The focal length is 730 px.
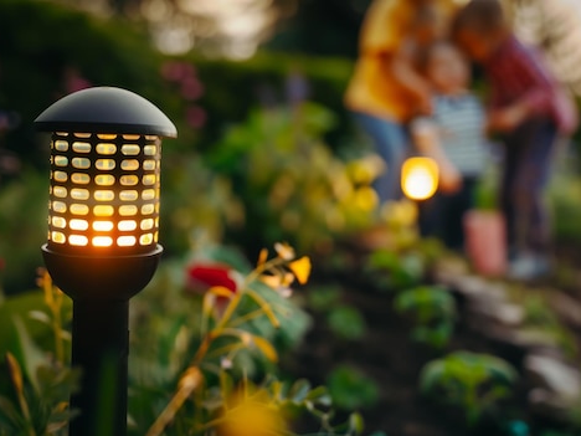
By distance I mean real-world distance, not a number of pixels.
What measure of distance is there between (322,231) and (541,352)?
4.95 feet

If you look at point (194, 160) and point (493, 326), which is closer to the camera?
point (493, 326)

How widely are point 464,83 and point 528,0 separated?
11574 millimetres

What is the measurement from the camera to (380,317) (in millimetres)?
3862

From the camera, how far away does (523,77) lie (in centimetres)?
503

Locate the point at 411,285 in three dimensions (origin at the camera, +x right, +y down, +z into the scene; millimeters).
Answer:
(672, 372, 4056)

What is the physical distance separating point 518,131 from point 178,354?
12.6ft

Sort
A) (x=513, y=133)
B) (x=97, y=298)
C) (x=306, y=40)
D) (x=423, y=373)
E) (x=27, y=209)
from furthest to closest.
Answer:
(x=306, y=40), (x=513, y=133), (x=27, y=209), (x=423, y=373), (x=97, y=298)

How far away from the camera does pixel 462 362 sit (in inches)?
111

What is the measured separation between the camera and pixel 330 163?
5.20m

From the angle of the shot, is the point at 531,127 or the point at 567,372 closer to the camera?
the point at 567,372

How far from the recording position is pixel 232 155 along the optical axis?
15.5ft

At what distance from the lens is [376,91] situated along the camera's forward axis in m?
4.99

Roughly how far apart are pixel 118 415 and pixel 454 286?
9.79 ft

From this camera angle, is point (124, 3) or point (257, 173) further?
point (124, 3)

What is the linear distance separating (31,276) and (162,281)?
1.11 m

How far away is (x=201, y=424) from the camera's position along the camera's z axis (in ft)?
5.81

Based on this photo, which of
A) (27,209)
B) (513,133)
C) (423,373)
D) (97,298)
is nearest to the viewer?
(97,298)

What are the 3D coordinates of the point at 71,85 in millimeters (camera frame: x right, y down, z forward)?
(-1483, -900, 5031)

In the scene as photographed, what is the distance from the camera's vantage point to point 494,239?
197 inches

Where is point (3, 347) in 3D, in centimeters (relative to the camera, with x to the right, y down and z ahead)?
(-82, 37, 212)

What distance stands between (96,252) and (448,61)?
3.92 m

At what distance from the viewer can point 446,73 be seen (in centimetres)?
487
